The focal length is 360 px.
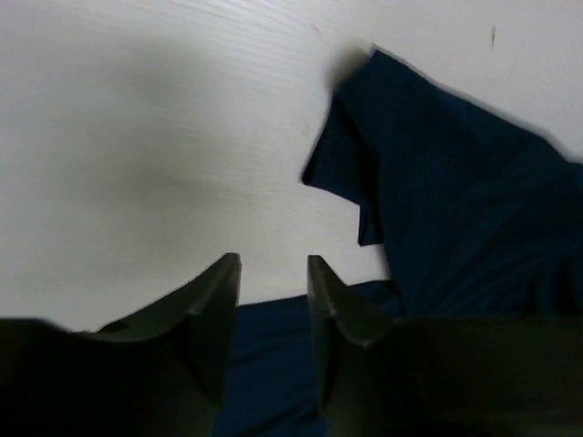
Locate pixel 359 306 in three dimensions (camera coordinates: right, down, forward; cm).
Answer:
(1.9, 2.1, 9.0)

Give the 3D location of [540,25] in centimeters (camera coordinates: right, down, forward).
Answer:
(18.2, -13.9, 25.1)

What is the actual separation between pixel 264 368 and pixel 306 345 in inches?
1.77

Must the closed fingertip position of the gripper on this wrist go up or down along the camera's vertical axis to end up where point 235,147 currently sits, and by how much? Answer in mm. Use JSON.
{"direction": "up", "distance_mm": 64}

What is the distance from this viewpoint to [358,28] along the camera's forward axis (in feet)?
0.71

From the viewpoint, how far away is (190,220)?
0.806 ft

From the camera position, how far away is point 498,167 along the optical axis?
0.30 meters

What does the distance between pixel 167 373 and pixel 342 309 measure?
4.2cm

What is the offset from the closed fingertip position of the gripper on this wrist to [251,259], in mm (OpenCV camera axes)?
(-20, 13, 126)

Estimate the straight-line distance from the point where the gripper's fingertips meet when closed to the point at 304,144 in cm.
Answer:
11.8

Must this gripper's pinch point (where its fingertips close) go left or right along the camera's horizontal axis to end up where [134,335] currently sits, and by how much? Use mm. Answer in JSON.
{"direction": "left", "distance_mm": 23}

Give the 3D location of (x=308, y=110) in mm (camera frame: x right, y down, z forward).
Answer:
(15, -72, 233)

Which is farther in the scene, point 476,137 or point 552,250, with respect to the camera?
point 552,250

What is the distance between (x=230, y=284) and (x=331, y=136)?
0.487 feet

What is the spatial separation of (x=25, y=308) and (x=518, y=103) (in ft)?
1.29

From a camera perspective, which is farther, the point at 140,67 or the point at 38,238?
the point at 38,238

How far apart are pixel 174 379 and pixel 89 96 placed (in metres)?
0.18

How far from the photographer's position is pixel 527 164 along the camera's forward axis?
0.30 meters

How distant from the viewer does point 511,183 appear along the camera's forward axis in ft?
1.02

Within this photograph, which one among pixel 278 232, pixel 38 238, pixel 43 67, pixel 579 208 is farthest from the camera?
pixel 579 208

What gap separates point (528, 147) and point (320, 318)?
0.29 m

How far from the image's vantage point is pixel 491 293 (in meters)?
0.39

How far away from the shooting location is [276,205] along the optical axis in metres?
0.26

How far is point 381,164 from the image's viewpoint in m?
0.26

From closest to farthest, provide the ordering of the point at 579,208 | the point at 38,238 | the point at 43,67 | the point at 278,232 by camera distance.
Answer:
the point at 43,67 < the point at 38,238 < the point at 278,232 < the point at 579,208

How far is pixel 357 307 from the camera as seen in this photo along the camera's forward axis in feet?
0.29

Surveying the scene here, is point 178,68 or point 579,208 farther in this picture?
point 579,208
